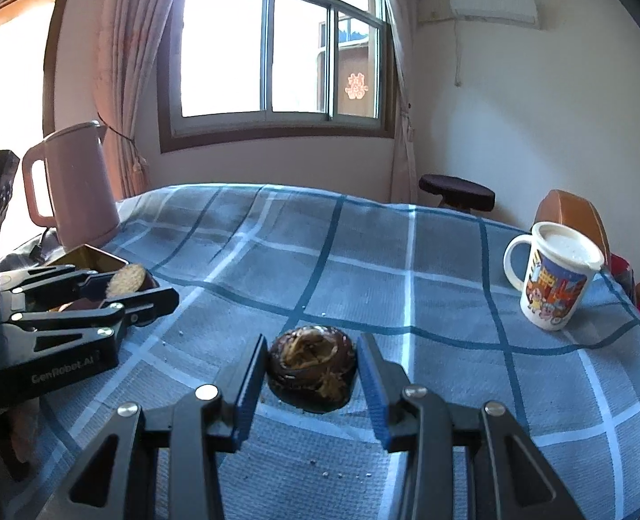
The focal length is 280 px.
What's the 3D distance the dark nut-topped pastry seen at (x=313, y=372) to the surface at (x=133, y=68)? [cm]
Roughly 119.6 cm.
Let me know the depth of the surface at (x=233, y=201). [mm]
Roughly 412 mm.
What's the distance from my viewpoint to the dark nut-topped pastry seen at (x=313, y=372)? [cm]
Roughly 10.4 cm.
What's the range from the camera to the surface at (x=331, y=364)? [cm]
Roughly 10.7 cm.
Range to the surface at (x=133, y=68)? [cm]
Roughly 66.3 cm.
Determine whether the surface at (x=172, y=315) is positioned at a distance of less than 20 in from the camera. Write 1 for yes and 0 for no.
1
